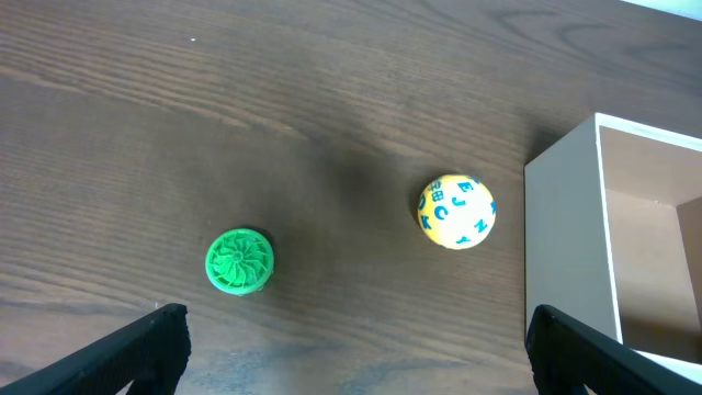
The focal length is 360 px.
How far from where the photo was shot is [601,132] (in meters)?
0.304

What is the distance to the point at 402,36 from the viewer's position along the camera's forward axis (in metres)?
0.429

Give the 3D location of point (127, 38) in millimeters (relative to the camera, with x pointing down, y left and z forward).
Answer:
(-165, 236, 367)

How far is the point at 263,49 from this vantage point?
1.277 feet

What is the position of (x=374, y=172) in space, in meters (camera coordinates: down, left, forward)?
(-0.025, -0.020, 0.354)

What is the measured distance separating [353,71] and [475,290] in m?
0.261

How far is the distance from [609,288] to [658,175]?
0.629 feet

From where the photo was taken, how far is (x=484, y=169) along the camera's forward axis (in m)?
0.377

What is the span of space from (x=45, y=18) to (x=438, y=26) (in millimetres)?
431

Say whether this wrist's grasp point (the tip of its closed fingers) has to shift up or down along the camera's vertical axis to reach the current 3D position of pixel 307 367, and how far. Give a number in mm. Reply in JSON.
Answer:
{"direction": "down", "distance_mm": 100}

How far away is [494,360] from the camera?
1.002 ft

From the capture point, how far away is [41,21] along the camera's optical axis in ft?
1.176

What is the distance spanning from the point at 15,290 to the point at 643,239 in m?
0.571

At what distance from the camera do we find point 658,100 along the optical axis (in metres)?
0.461

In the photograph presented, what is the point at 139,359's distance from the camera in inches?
2.98

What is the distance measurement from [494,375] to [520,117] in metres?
0.278

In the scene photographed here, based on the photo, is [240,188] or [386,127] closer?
[240,188]

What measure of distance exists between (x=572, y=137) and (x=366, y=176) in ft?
0.616

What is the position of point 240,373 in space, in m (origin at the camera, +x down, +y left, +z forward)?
(0.135, 0.087, 0.272)

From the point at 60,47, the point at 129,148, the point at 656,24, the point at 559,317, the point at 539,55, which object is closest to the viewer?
the point at 559,317

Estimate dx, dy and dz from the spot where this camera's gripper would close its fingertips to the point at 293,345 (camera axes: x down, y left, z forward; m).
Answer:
(0.085, 0.048, 0.190)

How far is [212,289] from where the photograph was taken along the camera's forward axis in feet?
0.953

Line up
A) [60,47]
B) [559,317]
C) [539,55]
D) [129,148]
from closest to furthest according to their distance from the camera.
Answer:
[559,317]
[129,148]
[60,47]
[539,55]

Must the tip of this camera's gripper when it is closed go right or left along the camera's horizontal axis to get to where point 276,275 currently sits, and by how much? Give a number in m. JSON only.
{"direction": "left", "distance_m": 0.065}

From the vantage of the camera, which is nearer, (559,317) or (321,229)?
(559,317)

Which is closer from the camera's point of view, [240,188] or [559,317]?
[559,317]

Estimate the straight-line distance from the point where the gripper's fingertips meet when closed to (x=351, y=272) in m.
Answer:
0.221
